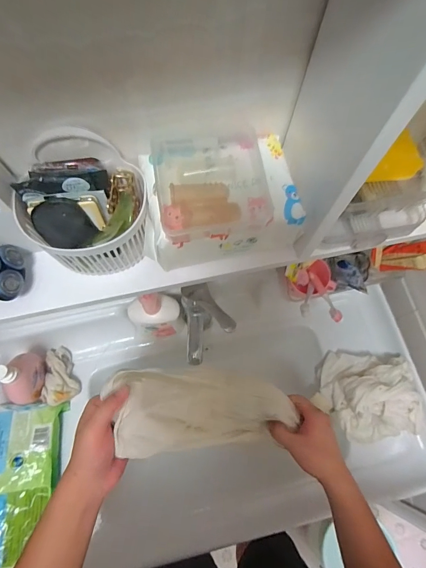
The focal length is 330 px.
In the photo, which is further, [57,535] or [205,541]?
[205,541]

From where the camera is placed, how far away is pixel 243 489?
667 mm

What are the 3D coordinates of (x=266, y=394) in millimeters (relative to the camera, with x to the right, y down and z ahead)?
(86, 176, 533)

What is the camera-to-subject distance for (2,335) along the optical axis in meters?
0.657

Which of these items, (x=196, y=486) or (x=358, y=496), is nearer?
(x=358, y=496)

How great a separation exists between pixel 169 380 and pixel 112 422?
0.089 meters

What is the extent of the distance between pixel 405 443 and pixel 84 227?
67.9cm

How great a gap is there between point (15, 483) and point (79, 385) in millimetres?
181

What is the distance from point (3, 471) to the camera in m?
0.564

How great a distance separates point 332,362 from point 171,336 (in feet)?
1.100

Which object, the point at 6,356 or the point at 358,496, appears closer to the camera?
the point at 358,496

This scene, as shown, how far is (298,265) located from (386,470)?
416 millimetres

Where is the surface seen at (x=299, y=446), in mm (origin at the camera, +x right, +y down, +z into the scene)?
(127, 238, 489)

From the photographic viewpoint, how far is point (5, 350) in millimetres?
673

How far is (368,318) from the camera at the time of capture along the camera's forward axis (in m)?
0.723

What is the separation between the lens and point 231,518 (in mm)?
648

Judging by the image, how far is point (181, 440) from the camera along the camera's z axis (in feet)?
1.450

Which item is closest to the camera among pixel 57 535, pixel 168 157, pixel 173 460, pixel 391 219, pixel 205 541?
pixel 168 157

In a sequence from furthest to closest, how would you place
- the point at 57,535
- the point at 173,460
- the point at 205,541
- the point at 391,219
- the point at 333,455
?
the point at 173,460 → the point at 205,541 → the point at 333,455 → the point at 391,219 → the point at 57,535

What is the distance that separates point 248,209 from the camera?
311 millimetres

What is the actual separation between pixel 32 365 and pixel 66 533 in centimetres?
32.0

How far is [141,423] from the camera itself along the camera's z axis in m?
0.397

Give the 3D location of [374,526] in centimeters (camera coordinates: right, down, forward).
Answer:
(20.6, 30.9, 42.5)
